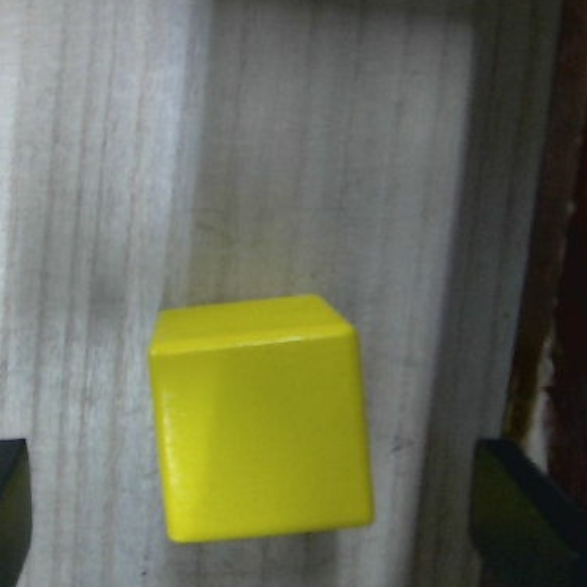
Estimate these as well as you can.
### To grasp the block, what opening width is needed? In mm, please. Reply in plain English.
The block is approximately 49 mm in width.

